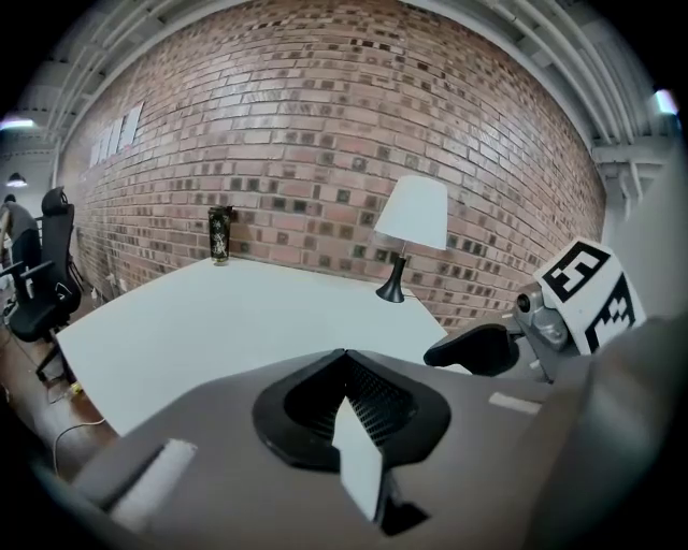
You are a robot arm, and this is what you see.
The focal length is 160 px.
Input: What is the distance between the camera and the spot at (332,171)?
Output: 509 millimeters.
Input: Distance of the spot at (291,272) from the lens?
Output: 573 millimeters.
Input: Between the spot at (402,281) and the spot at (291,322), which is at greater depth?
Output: The spot at (402,281).
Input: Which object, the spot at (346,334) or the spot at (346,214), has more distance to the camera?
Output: The spot at (346,214).
